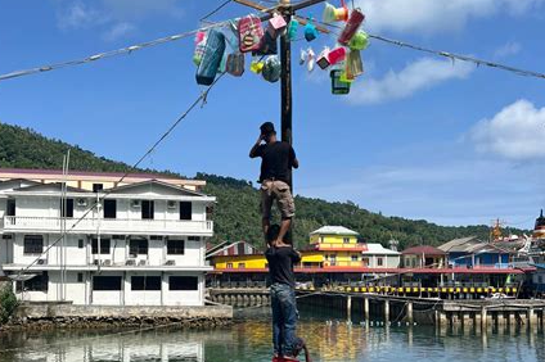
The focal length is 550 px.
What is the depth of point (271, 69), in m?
7.953
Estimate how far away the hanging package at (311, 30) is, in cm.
786.7
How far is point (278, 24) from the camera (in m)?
7.438
